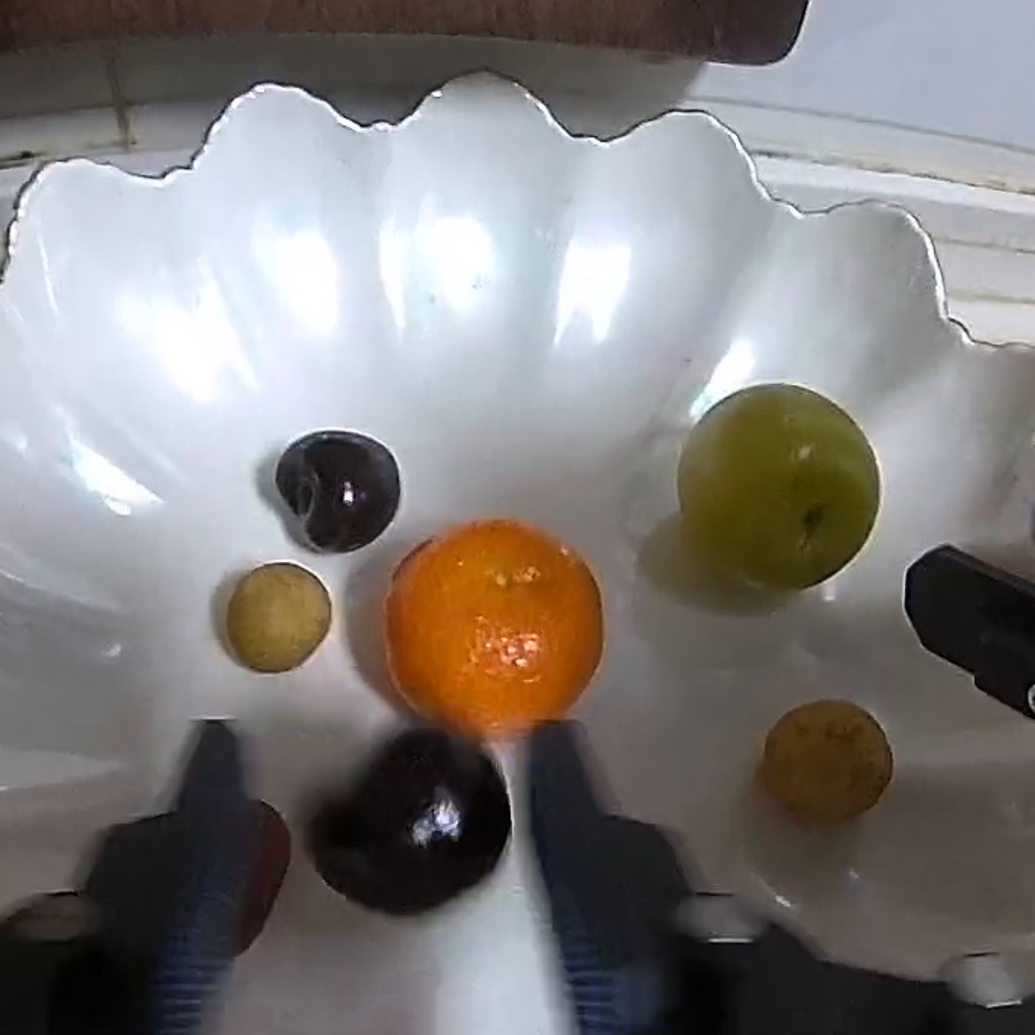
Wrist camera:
Could the gripper sweep through the whole right half of the photo and hit the small tan fruit seen at (275, 617)?
No

Making a collage where they overlap and the real depth order is kept, which of the green fruit seen at (778, 506) or the dark plum goes behind?
The green fruit

Would the orange seen at (496, 624) need a longer hook than the dark plum to pull it in to the camera?
Yes

If a vertical line is drawn on the image halfway between the small tan fruit seen at (275, 617) and the orange seen at (496, 624), is the small tan fruit seen at (275, 617) to its right or left?
Left

Which way do you tap the green fruit seen at (778, 506), left or right in this view, to close the gap between it and the orange seen at (496, 624)?
Left

